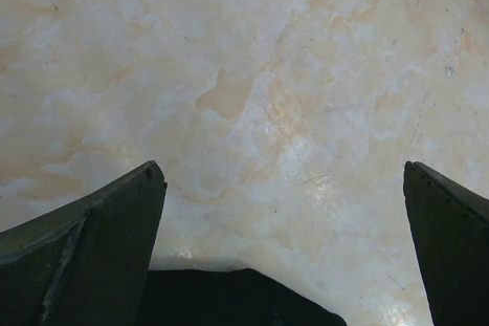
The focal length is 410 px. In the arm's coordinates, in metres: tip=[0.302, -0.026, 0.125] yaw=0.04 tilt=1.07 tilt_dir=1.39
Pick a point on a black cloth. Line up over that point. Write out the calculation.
Black cloth: at (203, 320)
Where the gripper would land: (219, 179)
Gap right in the picture ~ -0.010 m
Gap up in the picture ~ -0.079 m
Picture right, in the arm's axes = (cos(yaw), sin(yaw)) = (cos(0.04), sin(0.04)) = (0.999, 0.040)
Picture up, in the arm's axes = (-sin(yaw), cos(yaw)) = (-0.040, 0.999)
Move = gap right * picture right + gap up * picture up = -0.010 * (0.999, 0.040) + (-0.079) * (-0.040, 0.999) = (-0.007, -0.079) m
New position = tip + move = (0.302, -0.026) + (-0.007, -0.079) = (0.295, -0.105) m
Distance to move = sqrt((-0.007)**2 + (-0.079)**2) = 0.079 m
Lined up before moving (within 0.02 m)? 0.079 >= 0.02, so no
